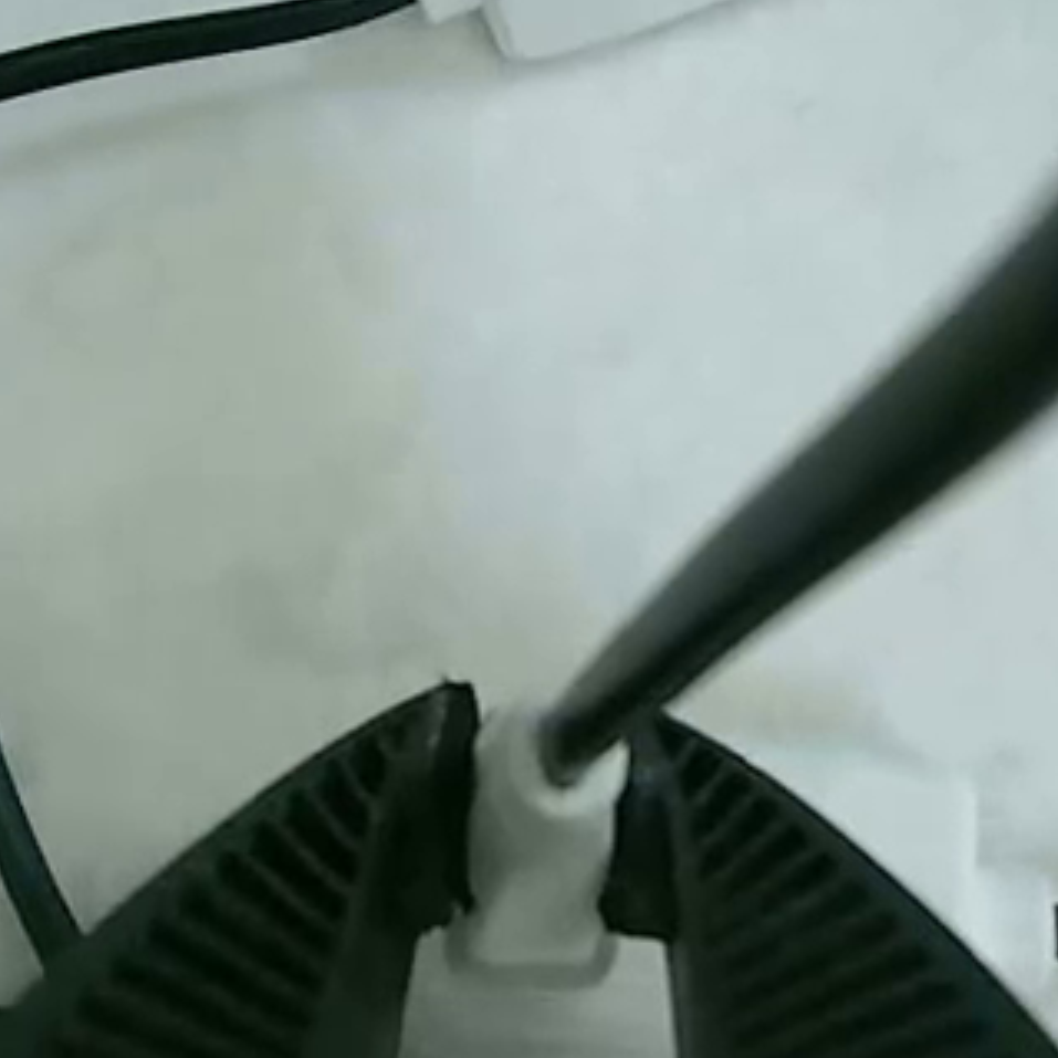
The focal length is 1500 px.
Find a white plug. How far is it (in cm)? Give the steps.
Position in the image: (535, 877)
Edges: (468, 841), (610, 861)
Size in pixels = sqrt((610 - 468)**2 + (861 - 841)**2) = 143 px
Physical size ~ 1.2 cm
Depth = focal length * physical size / size in pixels = 1500 * 1.2 / 143 = 12.6 cm
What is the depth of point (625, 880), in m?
0.12
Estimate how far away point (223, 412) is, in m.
0.17
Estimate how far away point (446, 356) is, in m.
0.17
